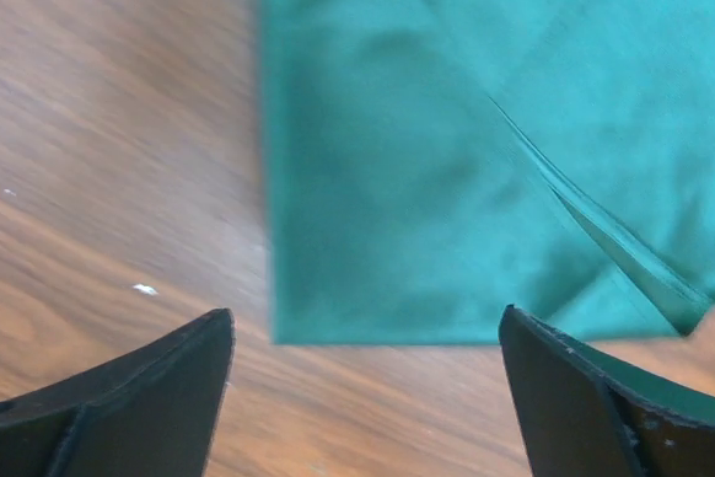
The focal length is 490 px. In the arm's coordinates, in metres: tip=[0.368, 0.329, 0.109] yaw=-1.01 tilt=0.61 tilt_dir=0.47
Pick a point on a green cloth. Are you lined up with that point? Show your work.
Green cloth: at (495, 133)
Going straight down, the gripper lands at: (355, 251)
Error right in the image ≈ 0.066 m
Error up in the image ≈ 0.054 m
Image right, in the arm's axes = (cos(yaw), sin(yaw)) = (cos(-1.01), sin(-1.01)) = (0.532, -0.847)
Image up, in the arm's axes = (-sin(yaw), cos(yaw)) = (0.847, 0.532)
Move = error right × image right + error up × image up = 0.066 × (0.532, -0.847) + 0.054 × (0.847, 0.532) = (0.081, -0.027) m
New position = tip + move = (0.368, 0.329) + (0.081, -0.027) = (0.449, 0.302) m
Distance to move = √(0.081² + (-0.027)²) = 0.085 m
Lined up (within 0.02 m)? 0.085 ≥ 0.02, so no
